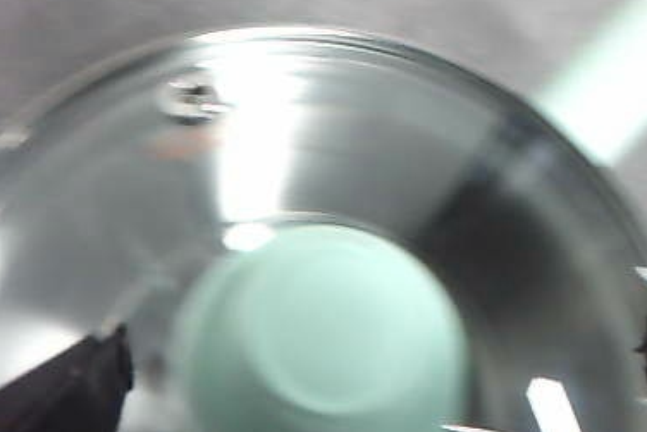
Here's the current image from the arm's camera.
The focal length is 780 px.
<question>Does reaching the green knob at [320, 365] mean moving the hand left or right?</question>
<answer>Left for the green knob at [320, 365].</answer>
